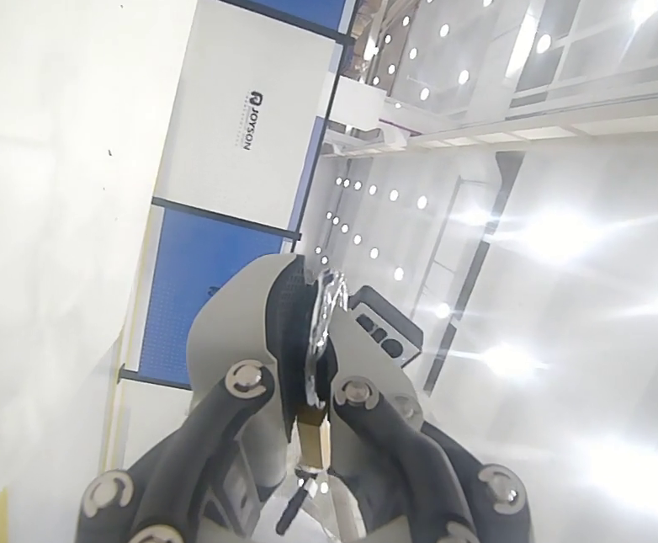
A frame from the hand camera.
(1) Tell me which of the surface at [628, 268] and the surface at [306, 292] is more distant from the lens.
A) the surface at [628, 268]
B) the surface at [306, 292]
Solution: A) the surface at [628, 268]
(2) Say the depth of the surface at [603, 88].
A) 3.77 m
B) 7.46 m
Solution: A) 3.77 m
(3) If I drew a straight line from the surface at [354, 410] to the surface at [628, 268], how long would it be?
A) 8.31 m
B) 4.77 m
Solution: B) 4.77 m
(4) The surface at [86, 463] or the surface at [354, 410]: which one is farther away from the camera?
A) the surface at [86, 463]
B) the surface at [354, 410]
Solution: A) the surface at [86, 463]
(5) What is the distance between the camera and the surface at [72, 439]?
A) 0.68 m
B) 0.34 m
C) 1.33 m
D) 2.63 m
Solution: D) 2.63 m
